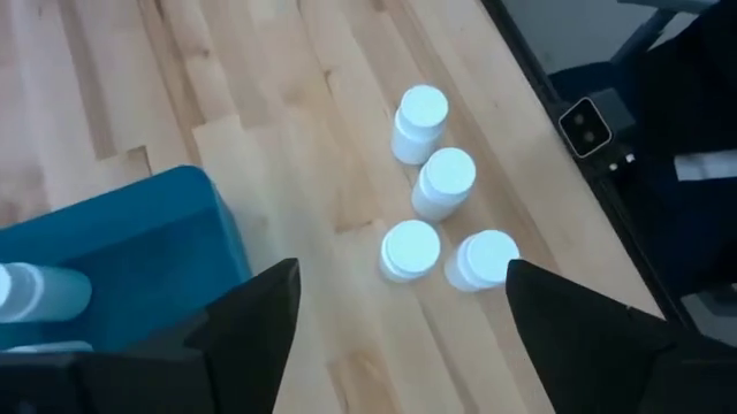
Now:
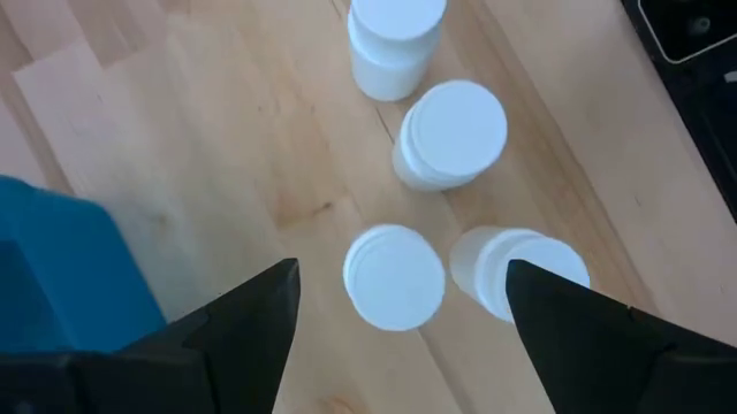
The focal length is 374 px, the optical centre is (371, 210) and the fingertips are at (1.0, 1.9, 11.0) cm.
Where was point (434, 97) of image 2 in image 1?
[439, 155]
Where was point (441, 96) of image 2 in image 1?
[443, 154]
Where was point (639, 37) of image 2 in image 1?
[563, 143]
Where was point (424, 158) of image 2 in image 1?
[432, 183]
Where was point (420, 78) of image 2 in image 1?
[432, 150]
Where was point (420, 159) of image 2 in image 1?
[429, 184]
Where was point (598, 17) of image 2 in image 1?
[538, 131]
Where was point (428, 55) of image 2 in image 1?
[437, 136]
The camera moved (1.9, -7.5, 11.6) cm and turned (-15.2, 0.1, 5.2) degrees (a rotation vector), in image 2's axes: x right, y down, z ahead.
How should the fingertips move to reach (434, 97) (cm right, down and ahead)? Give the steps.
Same point in image 1: (439, 155)
Lens distortion: small
Corrected for the turn = (439, 155) rotated by (15.2, -0.1, -5.2) degrees = (433, 40)
Disparity in y = 40 - 97 = -57 px
Pixels from centre = 40 - 210 = -170 px
Depth = (focal length * move down - pixels from centre * move ahead) / disparity = (374 * (-7.5) - (-170) * 11.6) / (-57) = (-2805 - (-1972)) / (-57) = -833 / (-57) = 14.6 cm
Right of the camera = (x - centre x) * depth / focal length = (434 - 371) * 14.6 / 374 = 2.5 cm
Down from the camera = (y - centre y) * depth / focal length = (97 - 210) * 14.6 / 374 = -4.4 cm
From the fingertips = (right, down, depth) - fingertips = (2.5, -4.4, 14.6) - (1.0, 1.9, 11.0) = (1.5, -6.3, 3.6) cm
If I closed now, would that point be between the fingertips? no
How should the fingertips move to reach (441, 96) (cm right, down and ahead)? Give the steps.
Same point in image 1: (443, 154)
Lens distortion: small
Corrected for the turn = (443, 154) rotated by (15.2, -0.1, -5.2) degrees = (438, 39)
Disparity in y = 39 - 96 = -57 px
Pixels from centre = 39 - 210 = -171 px
Depth = (focal length * move down - pixels from centre * move ahead) / disparity = (374 * (-7.5) - (-171) * 11.6) / (-57) = (-2805 - (-1983.6)) / (-57) = -821.4 / (-57) = 14.4 cm
Right of the camera = (x - centre x) * depth / focal length = (441 - 371) * 14.4 / 374 = 2.7 cm
Down from the camera = (y - centre y) * depth / focal length = (96 - 210) * 14.4 / 374 = -4.4 cm
From the fingertips = (right, down, depth) - fingertips = (2.7, -4.4, 14.4) - (1.0, 1.9, 11.0) = (1.7, -6.3, 3.4) cm
If I closed now, would that point be between the fingertips? no
